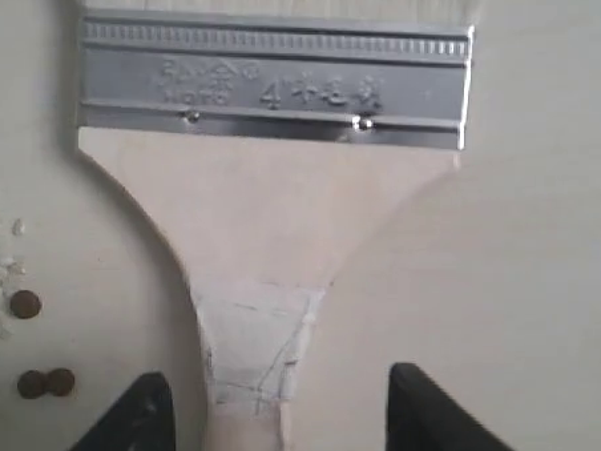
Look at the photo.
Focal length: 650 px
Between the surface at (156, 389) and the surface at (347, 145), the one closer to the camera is the surface at (156, 389).
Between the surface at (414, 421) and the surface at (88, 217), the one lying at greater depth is the surface at (88, 217).
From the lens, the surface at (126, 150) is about 0.159 m away.
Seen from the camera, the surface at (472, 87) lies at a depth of 0.164 m.
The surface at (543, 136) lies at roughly 0.165 m from the camera.
